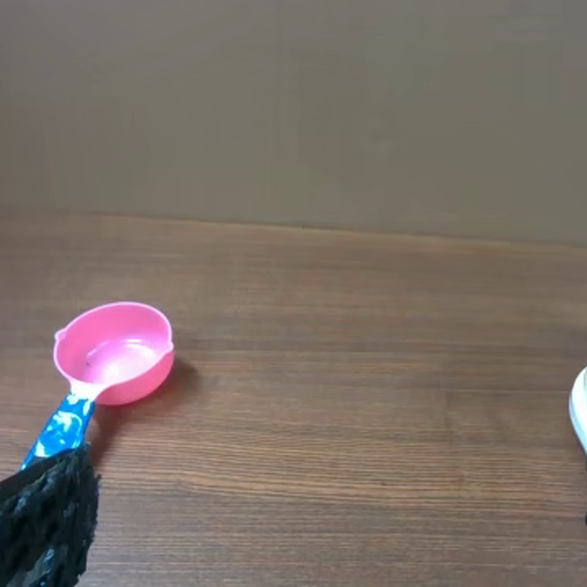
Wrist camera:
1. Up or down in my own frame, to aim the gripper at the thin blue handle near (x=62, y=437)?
down
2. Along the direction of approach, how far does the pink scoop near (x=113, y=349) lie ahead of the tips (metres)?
0.244 m
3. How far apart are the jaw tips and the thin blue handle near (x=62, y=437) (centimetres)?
25.4 cm
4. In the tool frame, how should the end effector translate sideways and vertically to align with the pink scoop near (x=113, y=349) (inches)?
left by 6.7 in; down by 4.9 in
